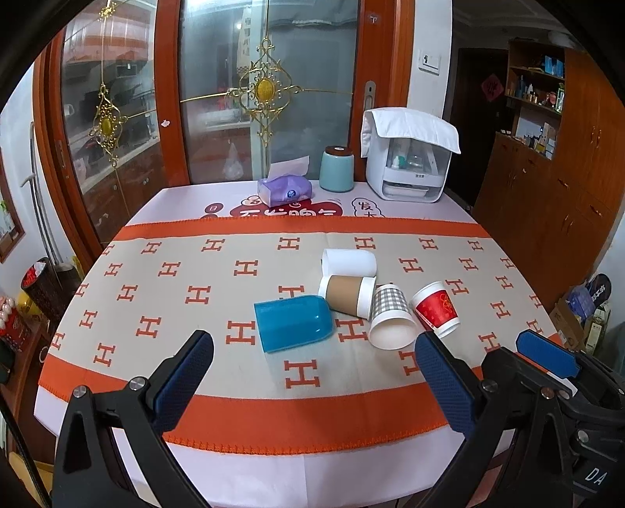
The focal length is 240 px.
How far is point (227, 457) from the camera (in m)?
0.21
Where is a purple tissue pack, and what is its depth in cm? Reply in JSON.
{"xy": [284, 190], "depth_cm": 63.4}
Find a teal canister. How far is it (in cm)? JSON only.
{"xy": [337, 169], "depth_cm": 68.7}
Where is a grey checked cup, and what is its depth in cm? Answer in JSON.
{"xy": [391, 321], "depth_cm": 30.8}
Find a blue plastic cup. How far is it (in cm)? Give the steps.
Pixel: (292, 323)
Endpoints: (290, 298), (299, 346)
Size in pixels = √((299 − 290)² + (346 − 298)²) = 49 px
Actual size ≈ 7.0 cm
Distance from the camera = focal length × actual size / size in pixels = 240 × 7.0 / 49 = 34.3 cm
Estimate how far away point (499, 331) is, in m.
0.35
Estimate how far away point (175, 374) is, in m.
0.07
